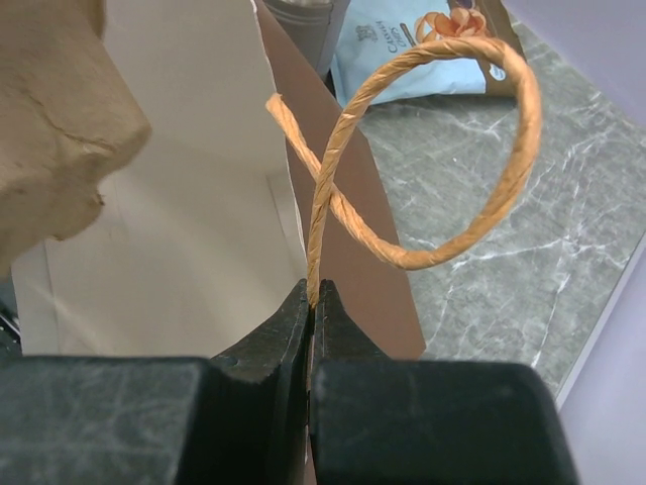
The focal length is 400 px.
- Please report the distance between the lens and pixel x=457, y=288. Reply in plain English.
- Maybe 18.4 inches.
- Please report the distance between the lens and pixel x=524, y=212. Reply in plain English.
- Maybe 20.2 inches.
- Please report the distance between the lens and pixel x=163, y=393. Reply in plain English.
- Maybe 1.3 inches.
- Please report the distance between the lens and pixel x=323, y=75. Reply in plain English.
- Maybe 18.0 inches.
- Please report the distance between the lens and pixel x=354, y=442. Reply in plain English.
- Maybe 1.2 inches.
- Please report the distance between the lens and pixel x=412, y=123. Reply in plain English.
- Maybe 20.2 inches.
- need distance pixel x=163, y=393 to pixel x=457, y=288
Reply in plain English.
- Close to 18.4 inches.
- Give me the depth of pixel x=75, y=122. Reply in plain English.
- Roughly 4.4 inches.
